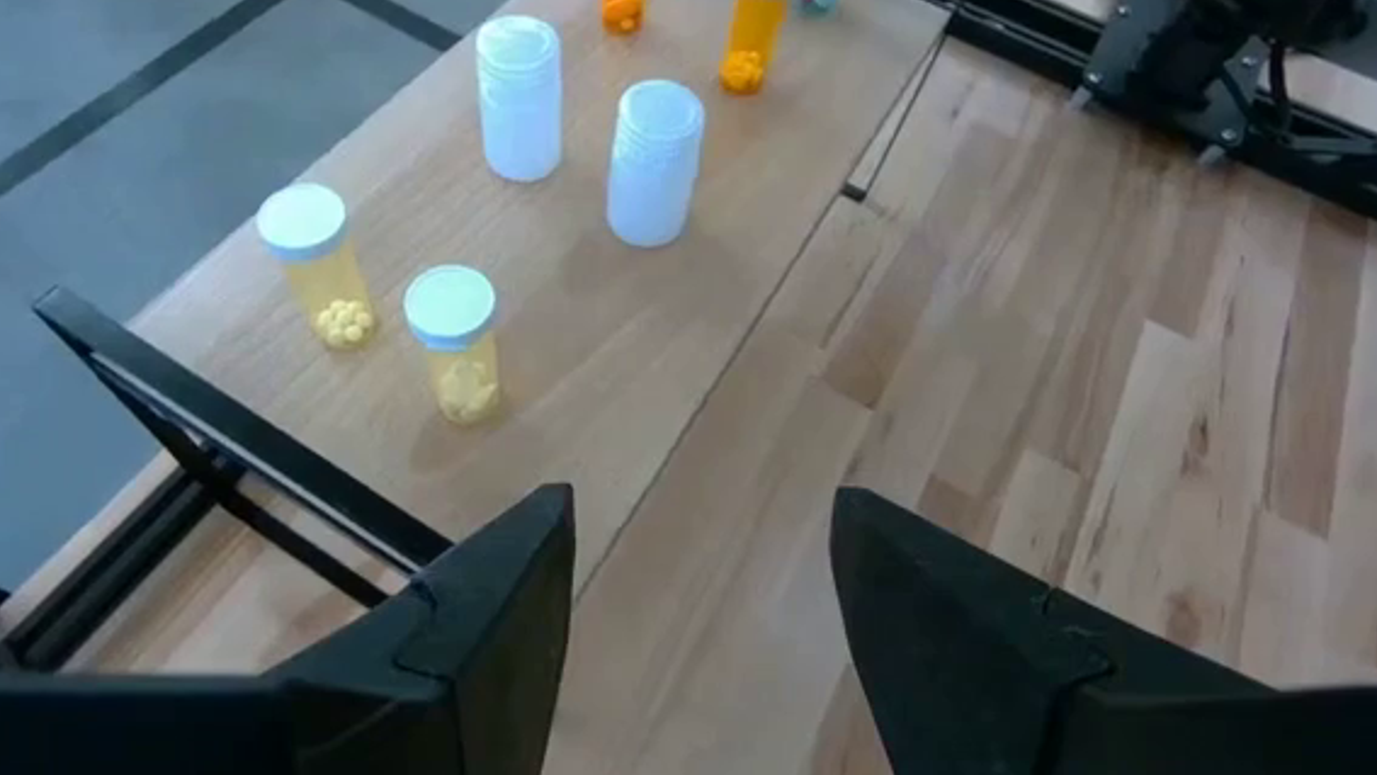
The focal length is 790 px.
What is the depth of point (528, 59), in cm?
29.7
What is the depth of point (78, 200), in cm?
152.7
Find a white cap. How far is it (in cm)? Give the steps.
Location: (450, 297)
Edge pixels: (404, 308), (494, 308)
Size in the image = 494 − 404 = 90 px
True size ≈ 2.7 cm
Distance = focal length × true size / size in the image = 790 × 2.7 / 90 = 23.7 cm
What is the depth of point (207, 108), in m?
1.678
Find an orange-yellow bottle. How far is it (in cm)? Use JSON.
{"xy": [622, 20], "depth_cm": 39.5}
